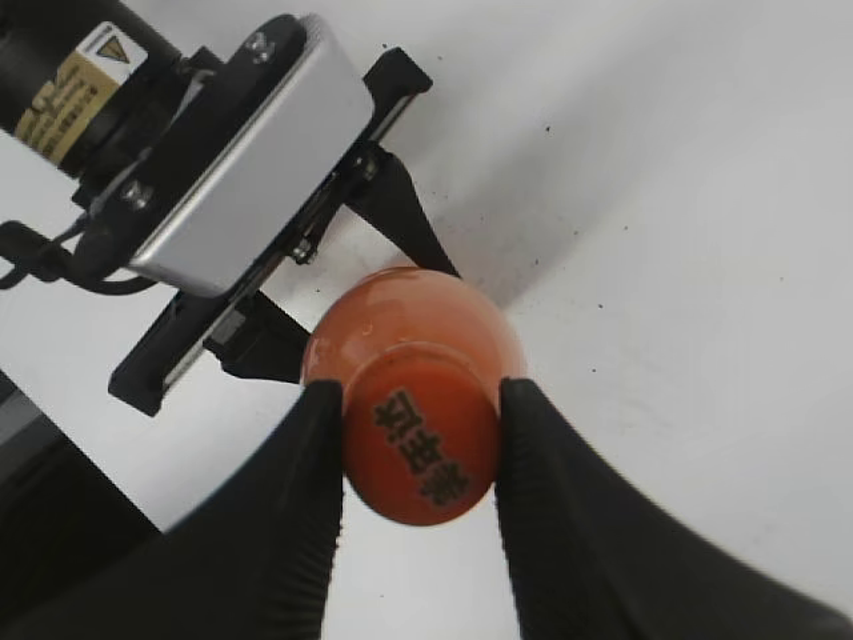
Q: Figure out the distance from the fingertips to the orange cap located at 424,452.
A: Approx. 0.009 m
